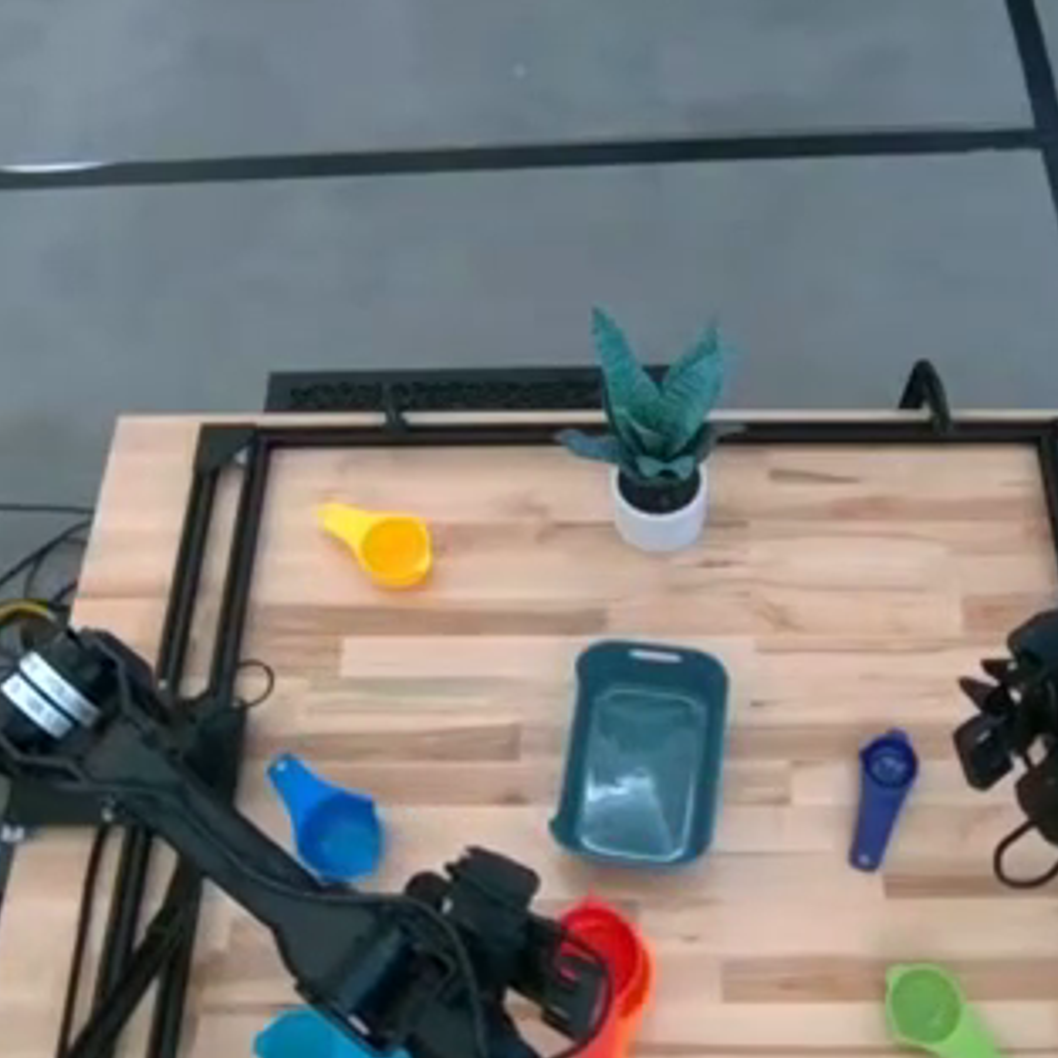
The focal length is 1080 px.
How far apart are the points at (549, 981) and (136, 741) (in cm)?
33.3
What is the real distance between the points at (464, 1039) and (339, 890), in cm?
12.1
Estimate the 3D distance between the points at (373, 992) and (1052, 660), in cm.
52.8
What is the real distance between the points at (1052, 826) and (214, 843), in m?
0.549
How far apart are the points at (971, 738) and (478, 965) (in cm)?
39.9
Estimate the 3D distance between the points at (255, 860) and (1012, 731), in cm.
55.6
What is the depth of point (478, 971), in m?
0.758
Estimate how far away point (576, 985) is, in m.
0.758
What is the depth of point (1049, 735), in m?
0.828
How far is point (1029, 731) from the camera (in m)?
0.842
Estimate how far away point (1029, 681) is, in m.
0.784
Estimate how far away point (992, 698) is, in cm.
85.2
